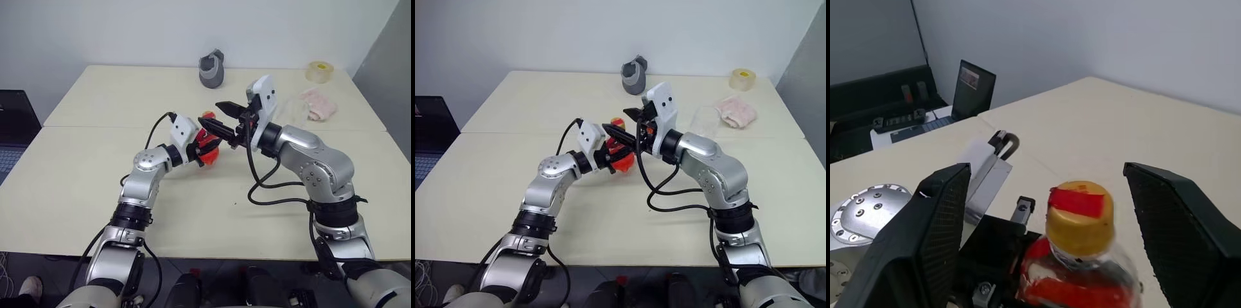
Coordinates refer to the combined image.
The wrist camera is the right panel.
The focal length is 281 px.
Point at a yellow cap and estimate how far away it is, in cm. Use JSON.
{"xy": [1081, 219], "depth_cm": 10.8}
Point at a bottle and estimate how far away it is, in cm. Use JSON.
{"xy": [1080, 259], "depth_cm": 11.9}
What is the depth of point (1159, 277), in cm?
7.9
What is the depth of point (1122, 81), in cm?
77.8
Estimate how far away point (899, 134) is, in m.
0.950
